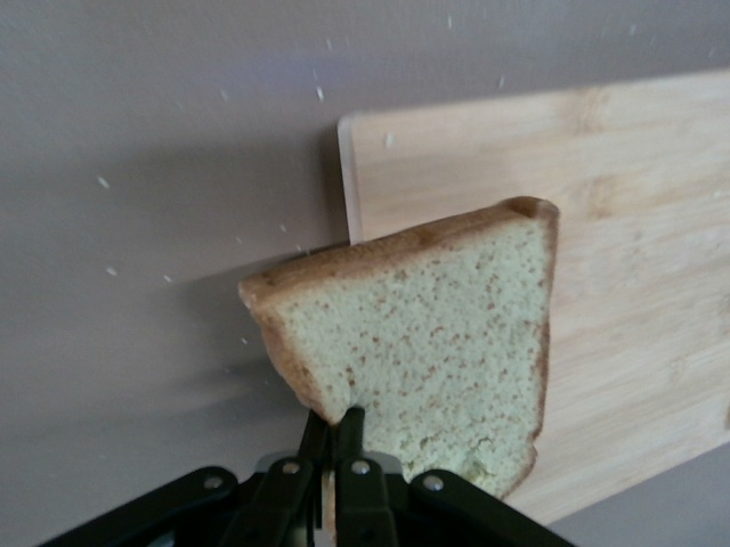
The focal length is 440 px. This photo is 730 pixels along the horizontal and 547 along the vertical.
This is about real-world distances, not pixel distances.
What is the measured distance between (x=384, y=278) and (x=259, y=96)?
2.89 inches

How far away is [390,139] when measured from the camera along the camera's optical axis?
153 mm

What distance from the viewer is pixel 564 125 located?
172 millimetres

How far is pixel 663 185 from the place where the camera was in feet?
0.657

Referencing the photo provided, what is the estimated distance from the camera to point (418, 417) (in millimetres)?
167

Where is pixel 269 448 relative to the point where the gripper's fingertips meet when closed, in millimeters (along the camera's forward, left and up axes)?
(28, 32, -16)

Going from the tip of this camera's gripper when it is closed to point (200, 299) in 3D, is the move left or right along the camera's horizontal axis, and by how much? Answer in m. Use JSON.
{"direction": "left", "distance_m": 0.050}

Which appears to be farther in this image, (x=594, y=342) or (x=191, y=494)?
(x=594, y=342)

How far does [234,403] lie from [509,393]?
114 millimetres

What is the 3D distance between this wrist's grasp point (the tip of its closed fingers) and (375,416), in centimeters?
1.7

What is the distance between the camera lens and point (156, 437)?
17.3cm

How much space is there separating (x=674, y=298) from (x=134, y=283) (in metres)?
0.254

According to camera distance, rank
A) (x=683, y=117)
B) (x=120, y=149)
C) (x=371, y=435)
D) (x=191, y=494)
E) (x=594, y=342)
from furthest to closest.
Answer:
1. (x=594, y=342)
2. (x=683, y=117)
3. (x=371, y=435)
4. (x=120, y=149)
5. (x=191, y=494)

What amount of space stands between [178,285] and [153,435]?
0.064 metres

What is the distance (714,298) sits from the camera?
24.1cm

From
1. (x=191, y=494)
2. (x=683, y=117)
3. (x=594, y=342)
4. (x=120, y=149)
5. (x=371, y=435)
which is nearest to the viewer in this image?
(x=191, y=494)

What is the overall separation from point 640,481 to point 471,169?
0.247 m

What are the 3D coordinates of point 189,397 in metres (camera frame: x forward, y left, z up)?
(0.172, 0.070, -0.048)

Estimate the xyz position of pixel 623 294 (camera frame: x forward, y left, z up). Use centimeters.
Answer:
(21.5, -12.5, -0.9)

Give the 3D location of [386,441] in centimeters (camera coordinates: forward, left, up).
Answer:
(16.5, -0.7, -6.2)

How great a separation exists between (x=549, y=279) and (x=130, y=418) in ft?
0.558

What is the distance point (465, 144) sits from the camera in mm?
162

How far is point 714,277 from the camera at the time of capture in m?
0.234

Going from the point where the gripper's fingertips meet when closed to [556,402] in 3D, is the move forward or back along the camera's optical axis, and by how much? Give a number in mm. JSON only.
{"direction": "forward", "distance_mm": 61}

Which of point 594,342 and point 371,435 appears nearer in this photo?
point 371,435

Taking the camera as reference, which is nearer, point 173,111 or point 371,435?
point 173,111

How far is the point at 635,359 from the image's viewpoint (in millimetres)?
235
